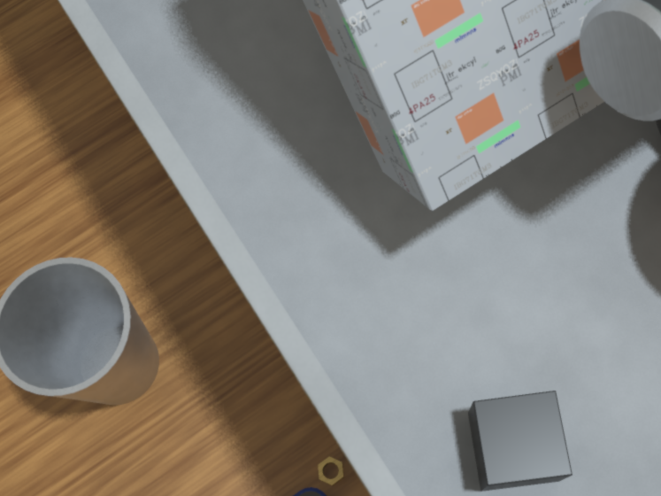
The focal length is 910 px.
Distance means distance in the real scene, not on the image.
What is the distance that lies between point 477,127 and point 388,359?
145 millimetres

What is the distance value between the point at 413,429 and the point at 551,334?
0.300 feet

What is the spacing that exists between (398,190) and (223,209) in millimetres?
103

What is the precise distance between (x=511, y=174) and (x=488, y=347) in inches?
4.08

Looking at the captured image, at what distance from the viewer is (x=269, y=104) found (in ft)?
1.810

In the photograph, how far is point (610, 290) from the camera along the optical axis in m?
0.499

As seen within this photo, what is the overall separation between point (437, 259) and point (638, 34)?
195 millimetres

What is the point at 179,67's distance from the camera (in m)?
0.565

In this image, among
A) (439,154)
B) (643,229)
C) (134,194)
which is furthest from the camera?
(134,194)

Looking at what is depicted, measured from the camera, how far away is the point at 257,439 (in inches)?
19.32

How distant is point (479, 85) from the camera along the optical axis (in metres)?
0.407

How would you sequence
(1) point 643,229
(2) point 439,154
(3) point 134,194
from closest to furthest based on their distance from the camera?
(2) point 439,154
(1) point 643,229
(3) point 134,194

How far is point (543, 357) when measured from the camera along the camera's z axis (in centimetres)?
49.0

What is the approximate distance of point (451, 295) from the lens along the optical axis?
0.505 metres

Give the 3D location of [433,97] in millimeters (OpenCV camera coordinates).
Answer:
(45, -66, 401)

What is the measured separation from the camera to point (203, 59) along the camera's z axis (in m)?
0.565

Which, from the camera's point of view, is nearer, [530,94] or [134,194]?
[530,94]

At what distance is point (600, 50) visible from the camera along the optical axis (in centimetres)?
36.8

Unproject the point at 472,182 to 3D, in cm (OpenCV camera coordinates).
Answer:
(6.7, -3.1, 42.7)

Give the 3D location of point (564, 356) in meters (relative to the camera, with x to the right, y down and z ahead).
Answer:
(0.126, 0.059, 0.489)

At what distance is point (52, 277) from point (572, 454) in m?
0.280

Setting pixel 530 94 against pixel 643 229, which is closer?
pixel 530 94
